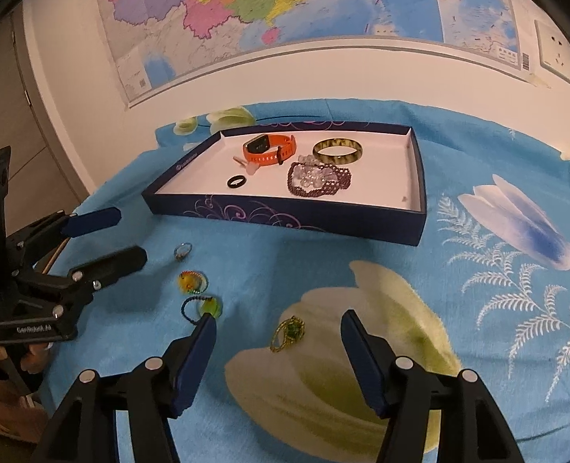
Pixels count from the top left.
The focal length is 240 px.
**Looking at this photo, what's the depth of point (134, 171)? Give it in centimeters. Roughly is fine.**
43

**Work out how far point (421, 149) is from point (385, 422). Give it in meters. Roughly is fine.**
0.31

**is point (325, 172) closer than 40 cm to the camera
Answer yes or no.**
yes

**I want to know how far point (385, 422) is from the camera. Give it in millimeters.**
83

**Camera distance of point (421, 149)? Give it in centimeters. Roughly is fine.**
27

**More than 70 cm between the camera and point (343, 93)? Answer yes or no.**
no

